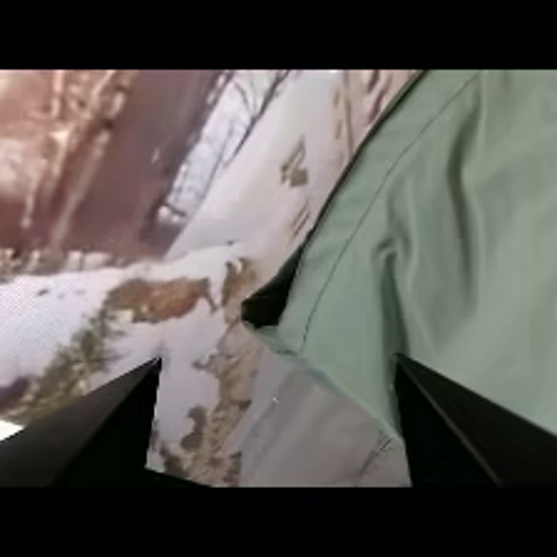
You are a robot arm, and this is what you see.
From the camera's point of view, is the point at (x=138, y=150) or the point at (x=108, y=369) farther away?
The point at (x=108, y=369)
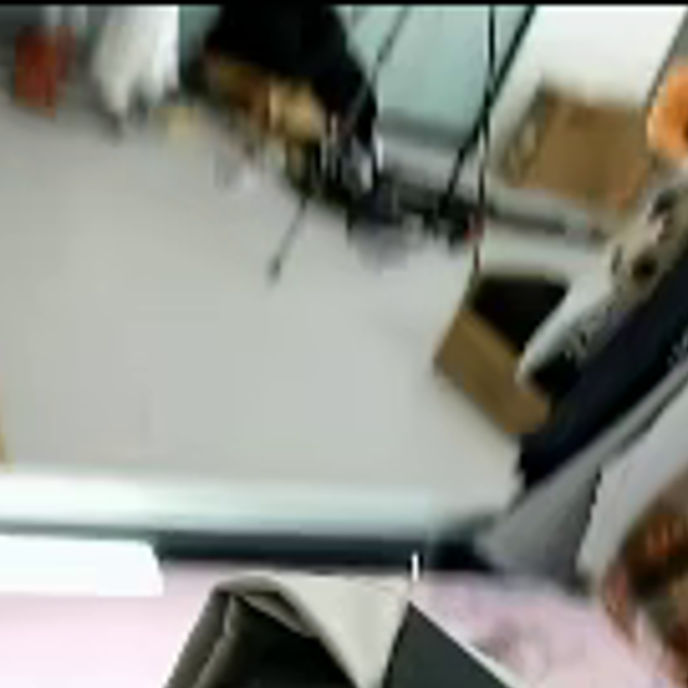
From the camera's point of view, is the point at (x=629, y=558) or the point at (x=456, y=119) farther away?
The point at (x=456, y=119)
